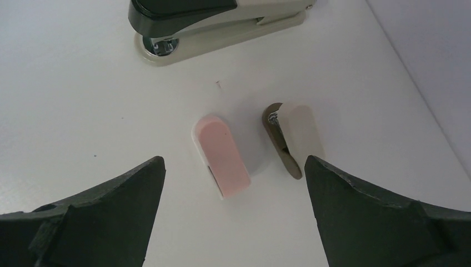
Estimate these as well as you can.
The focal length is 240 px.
Query: How far is the stapler seen at (185, 28) in front of your fingers, counting only the gripper's forward direction, in mm? Number only.
Result: 73
Query: Would you need to slide right to line up with the stapler seen at (185, 28)? (yes/no)
Result: No
